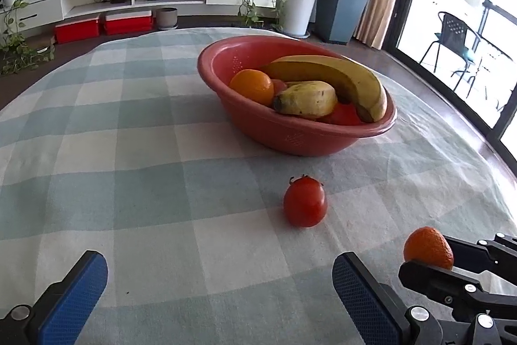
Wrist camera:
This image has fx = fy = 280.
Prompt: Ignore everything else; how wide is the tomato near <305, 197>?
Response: roughly 3.0cm

